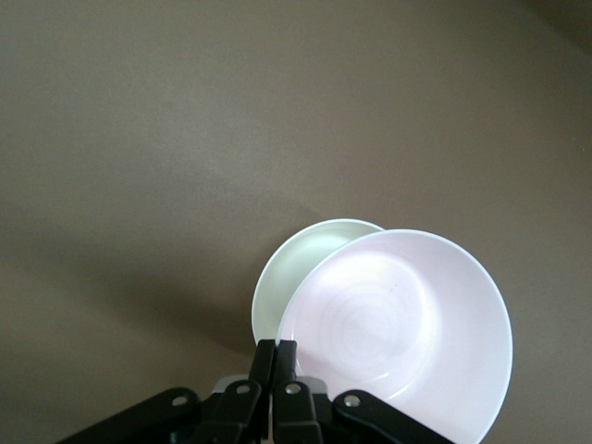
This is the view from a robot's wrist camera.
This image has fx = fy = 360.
[request] Please tell me the depth of the white bowl @ 294,270 as seen from the camera. Say it as you would aloud.
[reply] twenty-six centimetres
[request] Could you estimate how far the spot at pixel 343,231 is from the camera? Say it as you would aloud.
[reply] twenty-seven centimetres
[request] Quick one: depth of the spot at pixel 405,230? Say it as you would aloud.
[reply] sixteen centimetres
[request] Where in the image can you see a pink bowl?
[reply] 400,334
